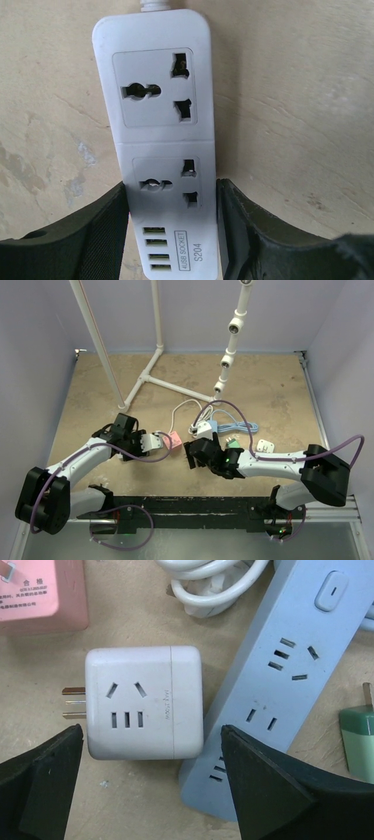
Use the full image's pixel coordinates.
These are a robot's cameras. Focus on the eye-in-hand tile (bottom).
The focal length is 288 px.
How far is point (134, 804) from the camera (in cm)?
19.5
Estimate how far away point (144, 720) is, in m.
0.138
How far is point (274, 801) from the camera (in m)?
0.087
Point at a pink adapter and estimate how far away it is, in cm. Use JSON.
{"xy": [9, 589], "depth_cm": 13.7}
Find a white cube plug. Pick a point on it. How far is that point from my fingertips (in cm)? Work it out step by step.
Where the fingertips would meet: pixel (152, 736), depth ≈ 14.8 cm
White cube plug: pixel (142, 702), depth ≈ 13.8 cm
Forward = object depth - fingertip depth = 13.8 - 14.8 = -1.0 cm
Right of the fingertips ≈ -0.4 cm
Down from the fingertips ≈ -1.8 cm
Straight-line distance = √(forward² + right² + down²) = √((-1.0)² + (-0.4)² + (-1.8)²) = 2.1 cm
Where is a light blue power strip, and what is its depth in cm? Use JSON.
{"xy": [299, 649], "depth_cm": 14.3}
